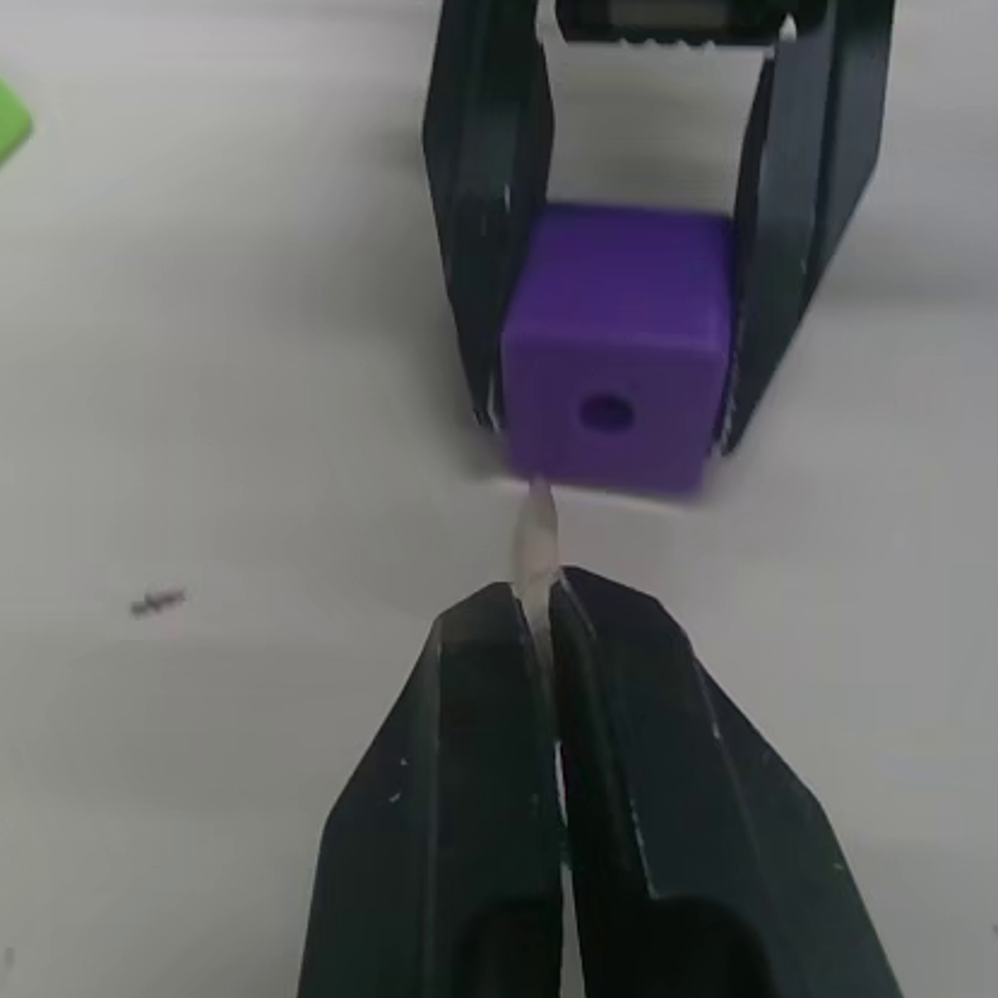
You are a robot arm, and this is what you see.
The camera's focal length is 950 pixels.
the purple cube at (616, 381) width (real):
1.1 inches
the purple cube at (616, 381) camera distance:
4.8 inches
